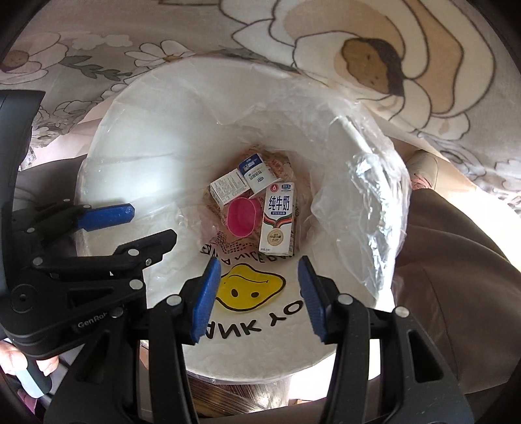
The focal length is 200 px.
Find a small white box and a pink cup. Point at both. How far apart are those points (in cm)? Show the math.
Small white box: pixel (226, 188), depth ≈ 34.6 cm
Pink cup: pixel (243, 217), depth ≈ 35.0 cm
Difference across the image ≈ 5.9 cm
Depth difference = 35.0 − 34.6 = 0.4 cm
Distance = √(difference across the image² + depth difference²) = √(5.9² + 0.4²) = 5.9 cm
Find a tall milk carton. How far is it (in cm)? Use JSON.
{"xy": [278, 222], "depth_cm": 32.2}
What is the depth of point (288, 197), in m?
0.321
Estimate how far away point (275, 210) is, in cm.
32.6
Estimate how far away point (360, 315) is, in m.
0.063
